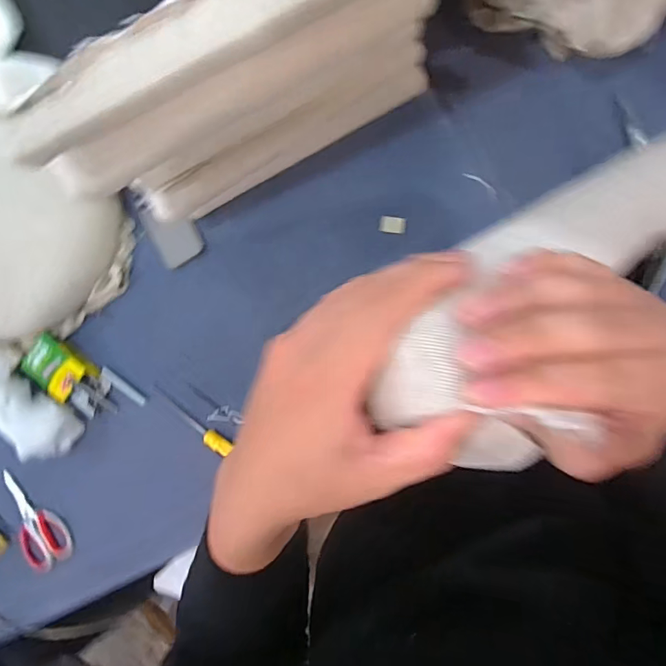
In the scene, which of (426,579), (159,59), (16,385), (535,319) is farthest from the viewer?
(16,385)

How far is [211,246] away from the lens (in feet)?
2.559

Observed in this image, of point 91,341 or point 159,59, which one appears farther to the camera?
point 91,341

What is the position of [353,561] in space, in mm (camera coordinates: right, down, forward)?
(16, 182, 345)

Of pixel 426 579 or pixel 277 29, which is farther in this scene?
pixel 277 29

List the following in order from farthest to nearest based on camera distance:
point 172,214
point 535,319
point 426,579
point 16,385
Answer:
point 16,385
point 172,214
point 426,579
point 535,319

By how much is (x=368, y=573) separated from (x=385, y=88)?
0.628 m

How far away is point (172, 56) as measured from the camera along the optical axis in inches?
14.70

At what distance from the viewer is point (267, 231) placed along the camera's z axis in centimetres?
77.3

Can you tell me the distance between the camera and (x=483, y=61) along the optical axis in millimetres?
696

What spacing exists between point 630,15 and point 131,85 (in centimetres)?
59.9

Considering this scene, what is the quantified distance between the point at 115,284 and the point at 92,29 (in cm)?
46.2

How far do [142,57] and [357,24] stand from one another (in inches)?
9.64

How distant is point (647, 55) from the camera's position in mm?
649

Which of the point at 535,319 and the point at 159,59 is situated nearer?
the point at 535,319

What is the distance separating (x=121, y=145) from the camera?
0.485 metres

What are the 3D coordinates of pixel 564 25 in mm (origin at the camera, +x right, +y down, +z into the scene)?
(286, -380, 535)

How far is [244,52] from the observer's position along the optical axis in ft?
1.259

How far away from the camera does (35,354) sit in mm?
793

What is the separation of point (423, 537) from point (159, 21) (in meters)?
0.485

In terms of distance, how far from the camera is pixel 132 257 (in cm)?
78.9

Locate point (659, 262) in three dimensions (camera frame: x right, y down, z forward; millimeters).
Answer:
(476, -102, 631)

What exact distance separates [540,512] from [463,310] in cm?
21.7
